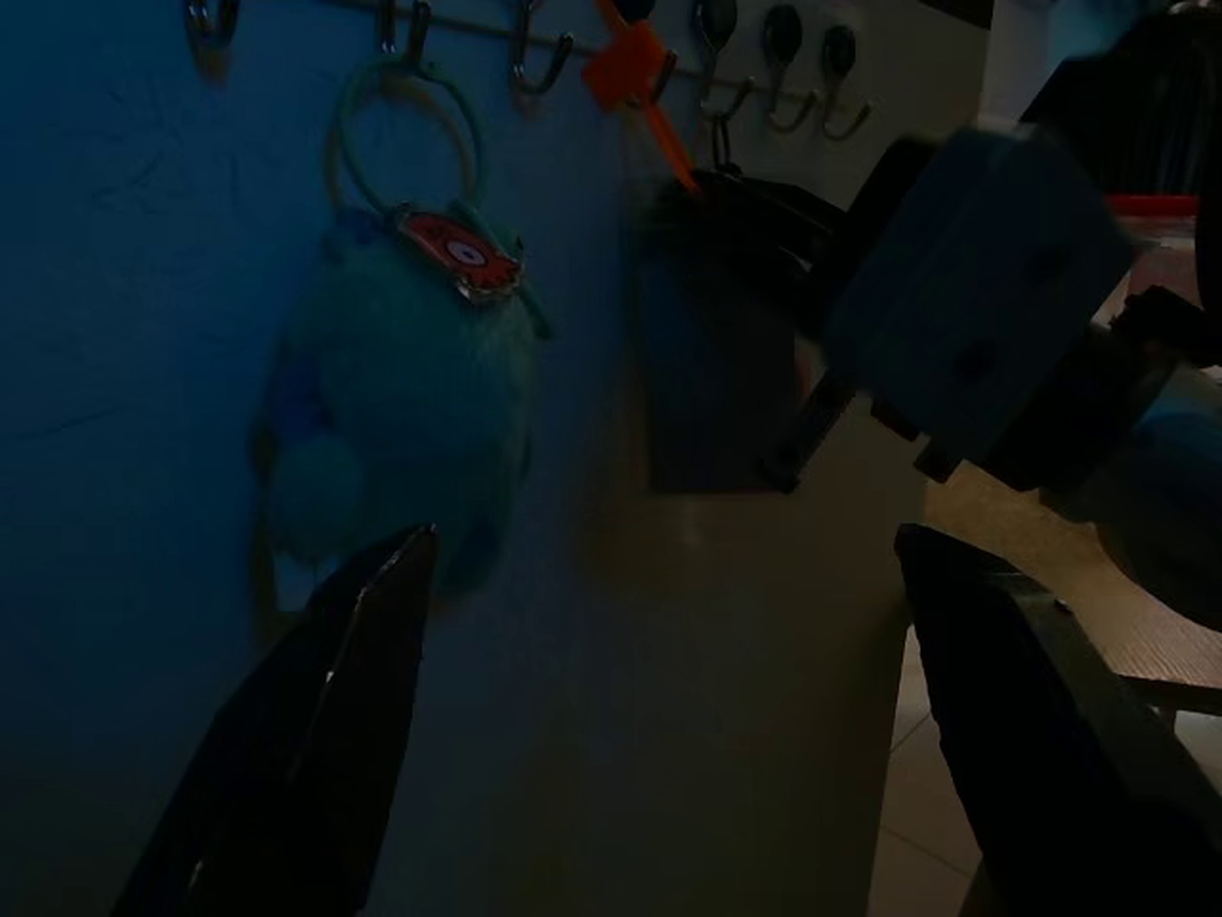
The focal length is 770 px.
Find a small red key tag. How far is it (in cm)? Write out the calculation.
Pixel: (485, 276)
Edges: (395, 212), (513, 294)
Span in the image = √((513 − 395)² + (294 − 212)²) = 144 px
Actual span ≈ 3.1 cm
Distance from the camera = focal length × actual span / span in the image = 770 × 3.1 / 144 = 16.6 cm
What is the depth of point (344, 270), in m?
0.163
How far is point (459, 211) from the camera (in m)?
0.187
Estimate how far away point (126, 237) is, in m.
0.155
